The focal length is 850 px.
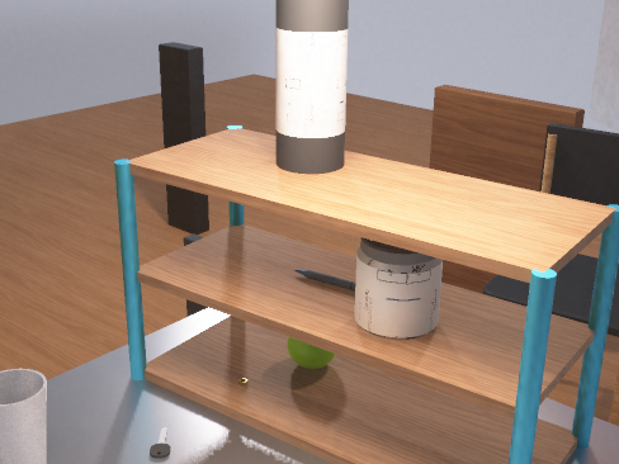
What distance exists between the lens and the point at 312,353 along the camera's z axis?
3.333ft

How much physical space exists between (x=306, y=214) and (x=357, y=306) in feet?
0.381

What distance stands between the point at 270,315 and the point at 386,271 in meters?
0.147

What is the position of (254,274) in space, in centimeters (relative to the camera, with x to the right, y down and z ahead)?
(-6.4, 4.9, 98.8)

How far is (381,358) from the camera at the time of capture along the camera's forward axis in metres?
0.814

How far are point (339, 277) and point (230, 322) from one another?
0.768 ft

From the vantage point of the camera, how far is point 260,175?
2.979 ft

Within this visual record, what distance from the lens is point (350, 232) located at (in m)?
0.788

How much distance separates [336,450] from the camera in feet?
2.934

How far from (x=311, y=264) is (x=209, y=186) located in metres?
0.193

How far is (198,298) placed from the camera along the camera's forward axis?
94.2 centimetres

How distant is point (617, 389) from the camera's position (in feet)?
7.274

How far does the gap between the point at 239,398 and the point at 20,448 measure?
0.816ft

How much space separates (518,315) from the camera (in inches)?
35.45

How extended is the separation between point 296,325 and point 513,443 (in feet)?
0.820

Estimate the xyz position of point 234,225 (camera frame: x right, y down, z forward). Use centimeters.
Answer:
(-10.0, -0.9, 113.1)

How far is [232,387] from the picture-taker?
1.006 m

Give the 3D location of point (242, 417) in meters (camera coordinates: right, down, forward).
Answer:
(-0.075, 0.209, 0.958)
